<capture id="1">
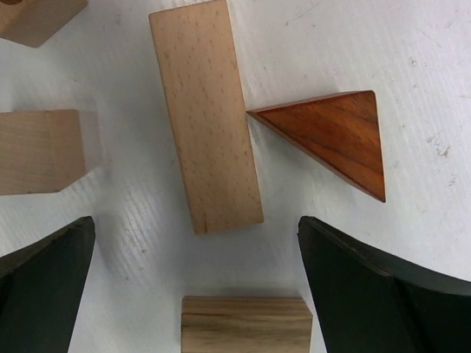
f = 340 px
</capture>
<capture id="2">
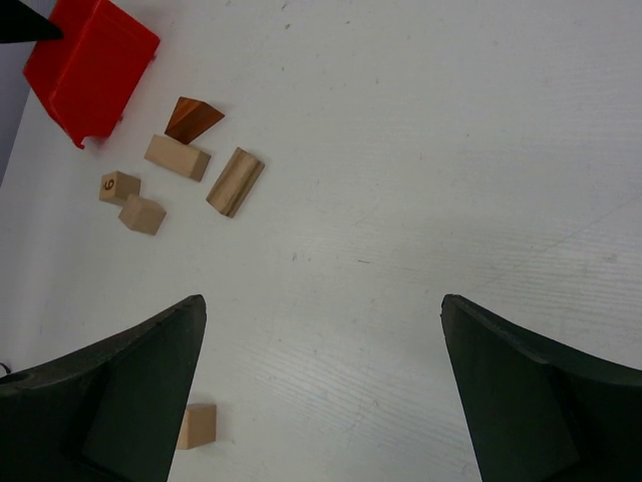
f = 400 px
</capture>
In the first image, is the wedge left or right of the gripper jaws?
right
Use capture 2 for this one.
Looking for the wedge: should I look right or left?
left
